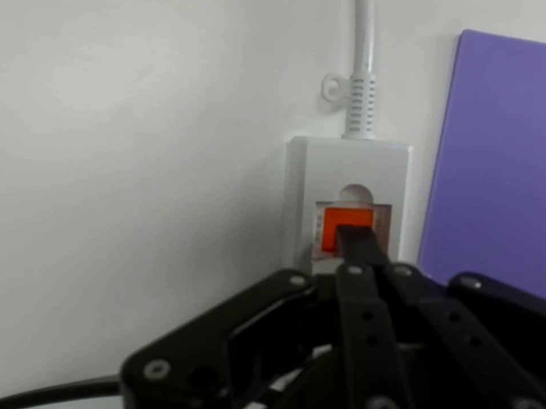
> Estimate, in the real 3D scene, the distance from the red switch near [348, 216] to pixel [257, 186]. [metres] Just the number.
0.049
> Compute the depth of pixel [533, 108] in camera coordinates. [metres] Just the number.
0.214
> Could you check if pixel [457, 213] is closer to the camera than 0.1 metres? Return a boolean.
False
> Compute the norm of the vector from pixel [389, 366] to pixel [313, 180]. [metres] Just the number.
0.110
